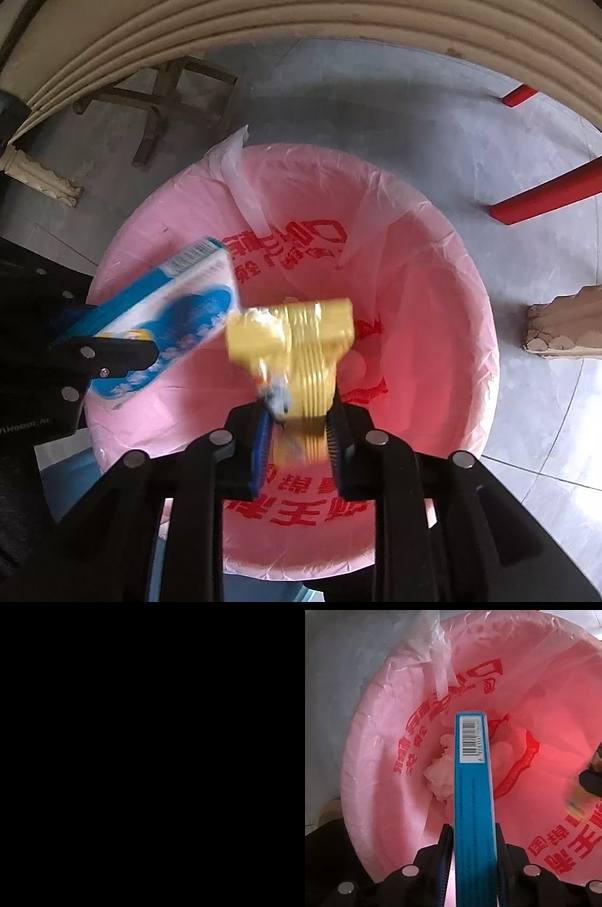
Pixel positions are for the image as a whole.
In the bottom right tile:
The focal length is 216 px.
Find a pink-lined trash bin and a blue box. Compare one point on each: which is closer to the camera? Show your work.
Pink-lined trash bin: pixel (543, 657), depth ~ 15.2 cm
Blue box: pixel (473, 798), depth ~ 9.5 cm
Comparison: 9.5 < 15.2
Answer: blue box
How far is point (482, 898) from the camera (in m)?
0.075
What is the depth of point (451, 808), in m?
0.317
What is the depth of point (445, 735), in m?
0.293
